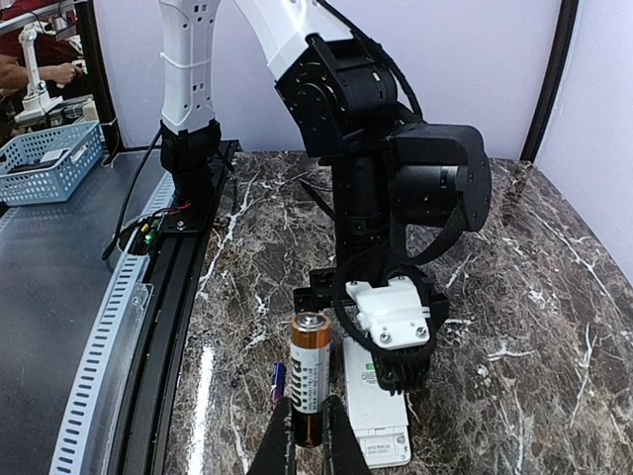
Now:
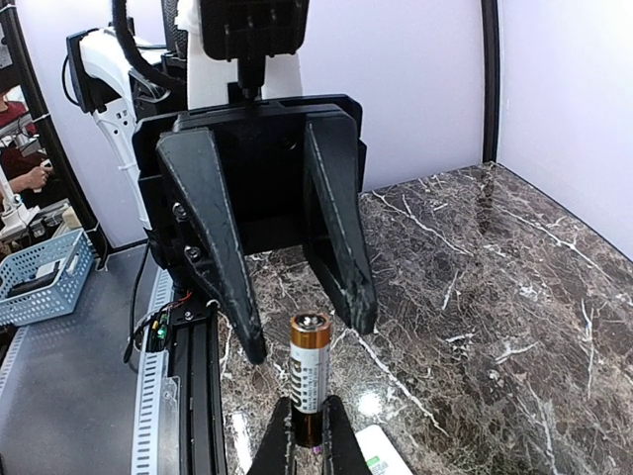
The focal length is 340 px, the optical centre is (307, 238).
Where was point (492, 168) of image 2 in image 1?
[528, 168]
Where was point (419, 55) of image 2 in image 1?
[485, 33]
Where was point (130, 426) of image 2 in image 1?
[89, 324]
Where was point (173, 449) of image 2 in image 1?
[125, 359]
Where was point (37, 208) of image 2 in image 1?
[60, 98]
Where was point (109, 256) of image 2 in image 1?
[118, 154]
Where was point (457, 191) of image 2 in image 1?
hidden
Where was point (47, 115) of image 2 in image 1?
[90, 0]
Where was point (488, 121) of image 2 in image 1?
[536, 120]
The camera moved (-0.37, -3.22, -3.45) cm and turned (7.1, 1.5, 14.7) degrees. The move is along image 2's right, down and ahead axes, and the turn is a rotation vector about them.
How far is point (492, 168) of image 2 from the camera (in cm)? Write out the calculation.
In image 1: (528, 168)
Lens distortion: too large to triangulate
Depth by eye ≈ 74.5 cm
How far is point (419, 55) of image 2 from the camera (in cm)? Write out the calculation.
In image 1: (485, 33)
Lens distortion: too large to triangulate
Depth by eye ≈ 66.0 cm
